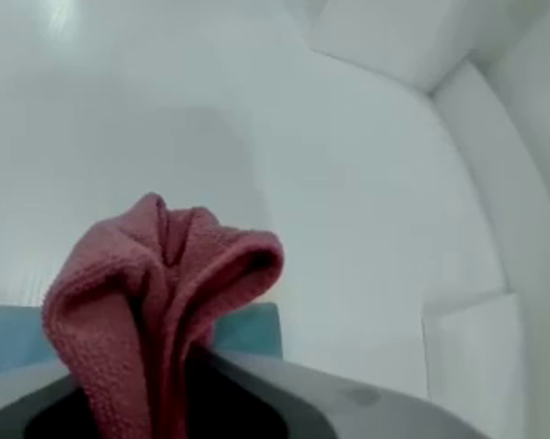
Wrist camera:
In this image, the depth of the red cloth located at 158,302 is roughly 8.7 centimetres.
Comparing pixel 89,86 with pixel 412,218, the nearer to the camera is pixel 89,86.
Relative to the camera, pixel 160,292 sits at a depth of 8.8 centimetres.
The distance between the lens and pixel 262,352 is 14.0 centimetres.
